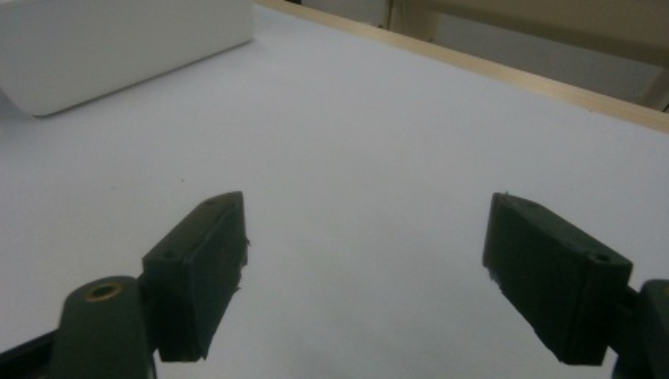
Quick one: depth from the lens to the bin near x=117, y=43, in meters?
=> approximately 0.316 meters
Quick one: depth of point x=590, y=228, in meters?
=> approximately 0.226 meters
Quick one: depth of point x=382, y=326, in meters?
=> approximately 0.181 meters
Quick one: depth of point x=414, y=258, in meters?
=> approximately 0.211 meters
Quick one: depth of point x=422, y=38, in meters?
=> approximately 2.088 meters
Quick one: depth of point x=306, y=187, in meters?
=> approximately 0.253 meters
